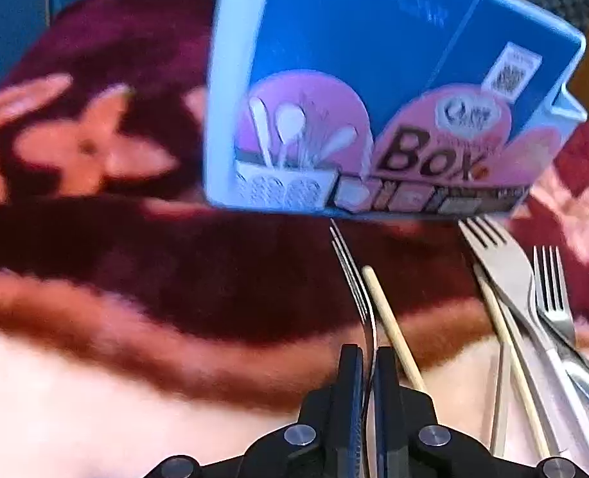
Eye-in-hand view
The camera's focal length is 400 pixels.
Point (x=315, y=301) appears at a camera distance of 6.0 inches.
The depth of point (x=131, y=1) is 13.3 inches.
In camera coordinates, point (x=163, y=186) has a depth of 7.9 inches.
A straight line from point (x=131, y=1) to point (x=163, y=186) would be 11.1 inches long.
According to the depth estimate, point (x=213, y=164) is 6.7 inches from the camera.
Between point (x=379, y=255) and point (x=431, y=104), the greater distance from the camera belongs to point (x=379, y=255).
